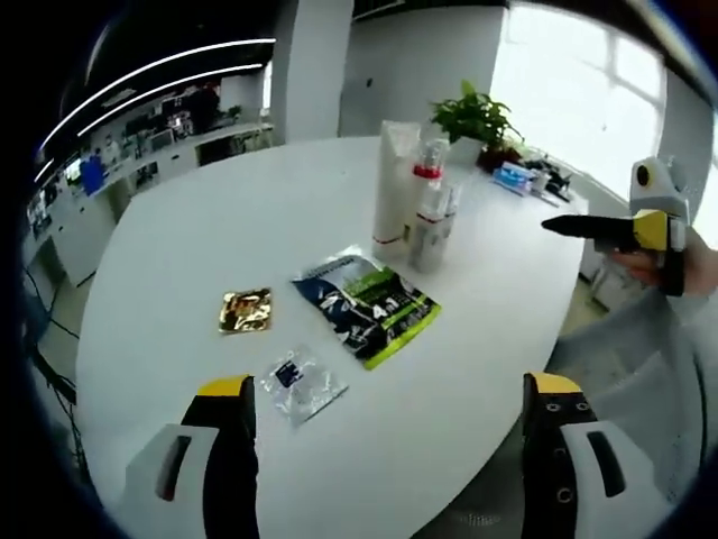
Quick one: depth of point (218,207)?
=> Estimated at 42.1 centimetres.
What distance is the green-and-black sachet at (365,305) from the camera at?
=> I'd say 26.4 centimetres.
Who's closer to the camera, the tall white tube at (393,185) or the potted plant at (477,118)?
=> The tall white tube is the nearer one.
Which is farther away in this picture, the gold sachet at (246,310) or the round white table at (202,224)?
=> That's the round white table.
